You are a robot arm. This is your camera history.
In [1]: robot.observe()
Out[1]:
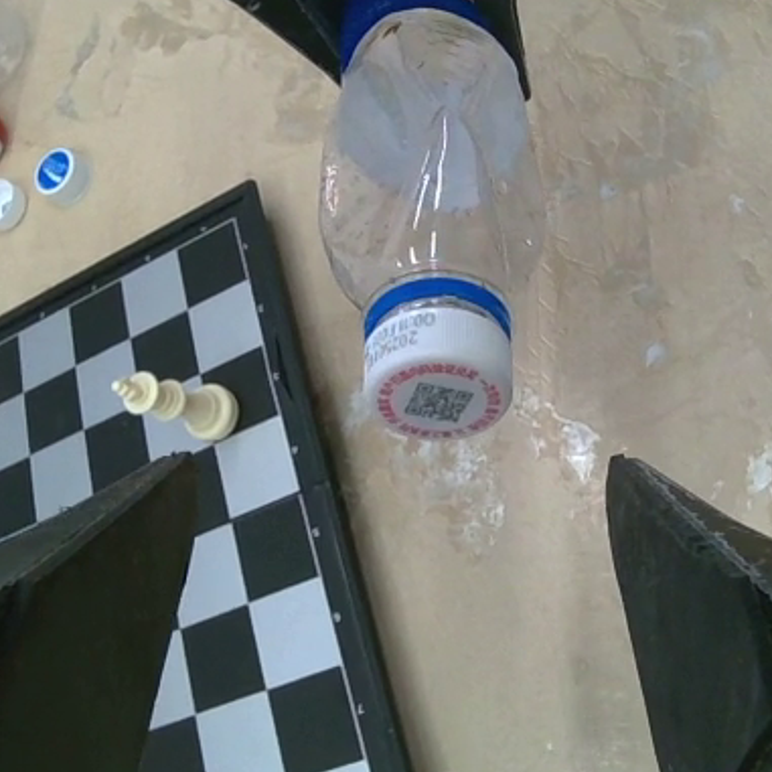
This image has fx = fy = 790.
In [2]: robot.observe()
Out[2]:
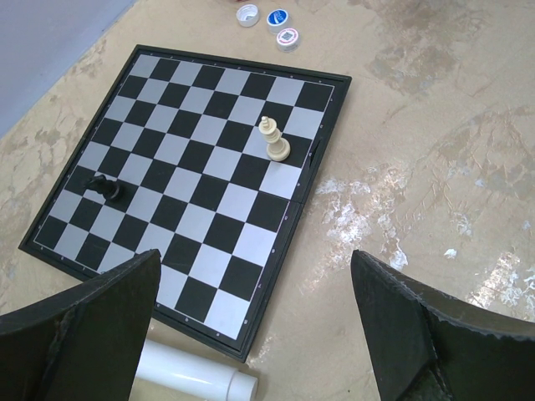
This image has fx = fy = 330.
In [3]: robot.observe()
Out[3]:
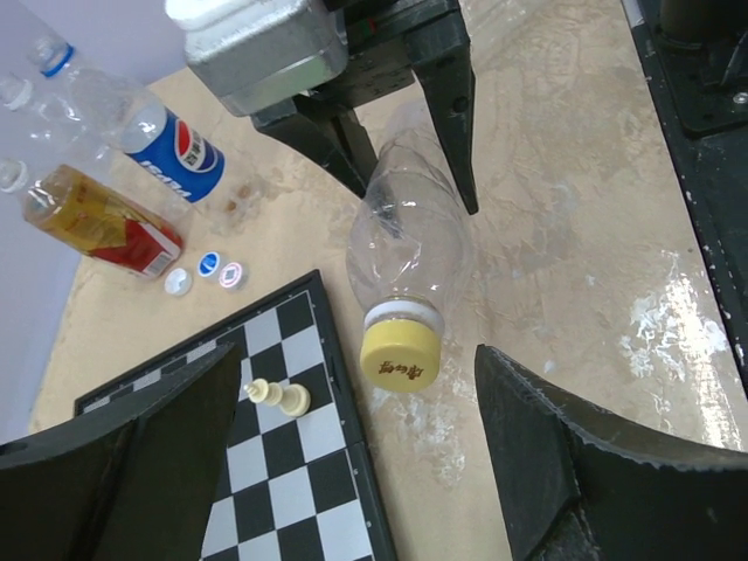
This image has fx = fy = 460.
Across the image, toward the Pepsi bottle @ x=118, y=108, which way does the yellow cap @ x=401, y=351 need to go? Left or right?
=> Left
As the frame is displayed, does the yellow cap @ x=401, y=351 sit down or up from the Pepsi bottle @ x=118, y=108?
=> Down
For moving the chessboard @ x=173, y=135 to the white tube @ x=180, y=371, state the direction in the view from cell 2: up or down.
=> Down
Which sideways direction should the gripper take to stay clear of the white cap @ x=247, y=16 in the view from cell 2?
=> Right
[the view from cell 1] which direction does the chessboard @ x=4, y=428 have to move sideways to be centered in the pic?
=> Right
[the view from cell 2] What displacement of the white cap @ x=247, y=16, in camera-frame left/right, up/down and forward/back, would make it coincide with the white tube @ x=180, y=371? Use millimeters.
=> 47 millimetres to the left, 414 millimetres down, 164 millimetres back
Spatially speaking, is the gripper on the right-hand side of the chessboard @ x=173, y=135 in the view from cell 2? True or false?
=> True
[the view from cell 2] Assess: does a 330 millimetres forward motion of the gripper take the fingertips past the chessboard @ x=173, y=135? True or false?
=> True
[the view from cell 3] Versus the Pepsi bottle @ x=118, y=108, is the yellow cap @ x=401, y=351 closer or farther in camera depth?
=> Closer
